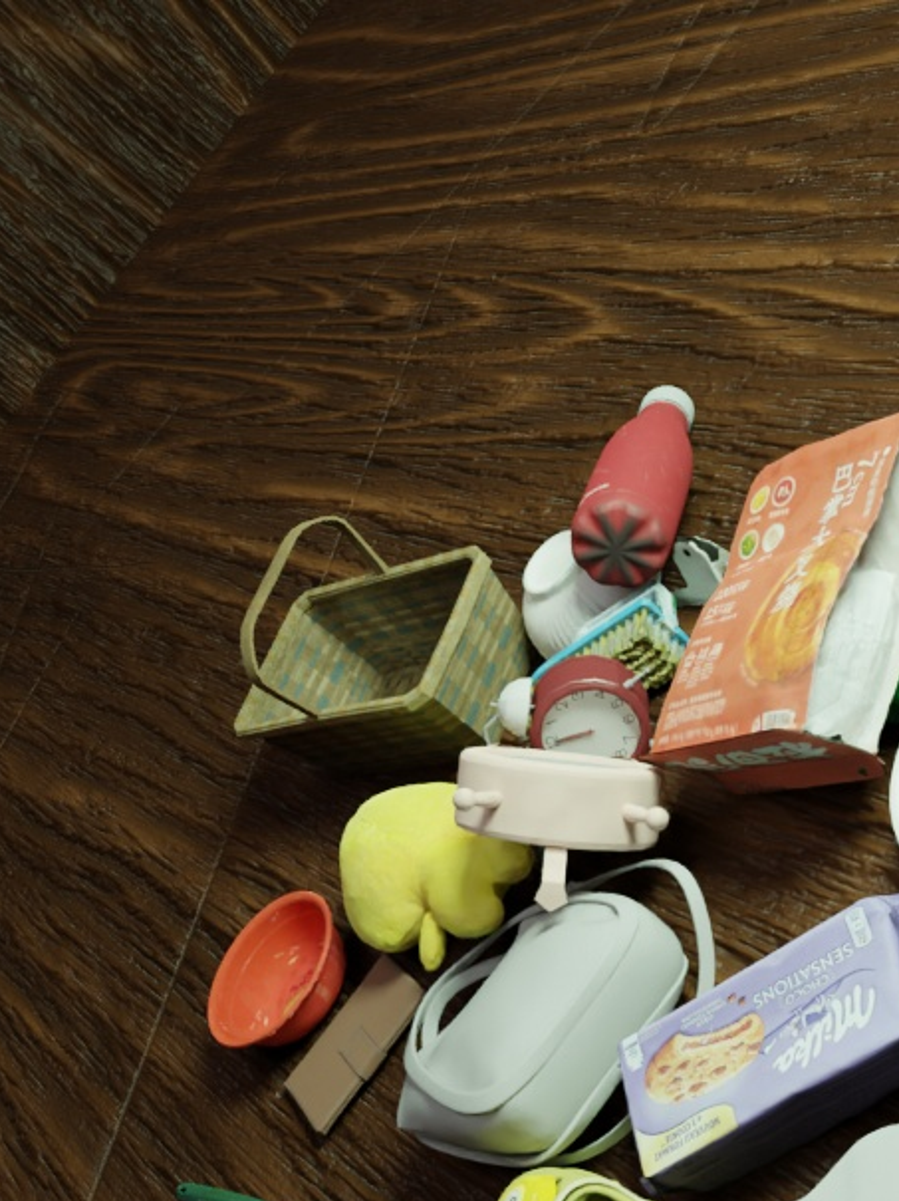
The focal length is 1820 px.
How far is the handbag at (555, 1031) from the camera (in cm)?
114.5
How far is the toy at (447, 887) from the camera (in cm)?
127.8
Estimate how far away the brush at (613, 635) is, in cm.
131.9
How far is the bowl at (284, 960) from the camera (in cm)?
136.6
